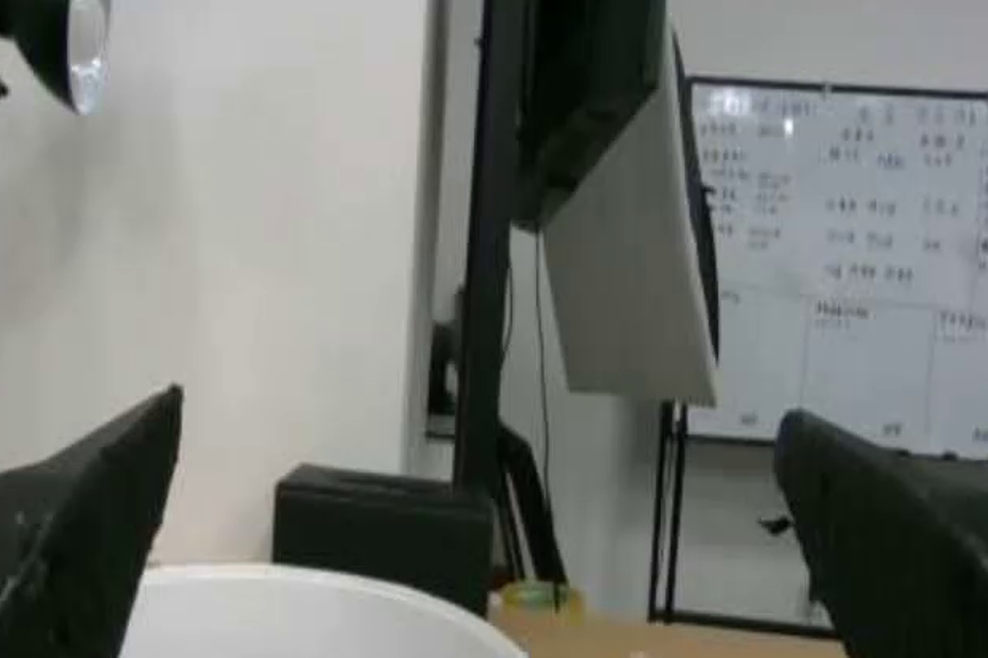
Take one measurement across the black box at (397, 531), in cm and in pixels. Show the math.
Physical size ≈ 19.5 cm
Edges: (275, 500), (488, 555)
Size in the image = √((488 - 275)² + (555 - 500)²) = 220 px
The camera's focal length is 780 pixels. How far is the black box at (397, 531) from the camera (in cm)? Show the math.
Distance from the camera = focal length · physical size / size in the image = 780 · 19.5 / 220 = 69.1 cm
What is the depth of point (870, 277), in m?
2.81
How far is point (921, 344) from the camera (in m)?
2.84
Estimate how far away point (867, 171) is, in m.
2.77
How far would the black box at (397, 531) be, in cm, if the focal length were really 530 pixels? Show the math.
Distance from the camera = focal length · physical size / size in the image = 530 · 19.5 / 220 = 47.0 cm
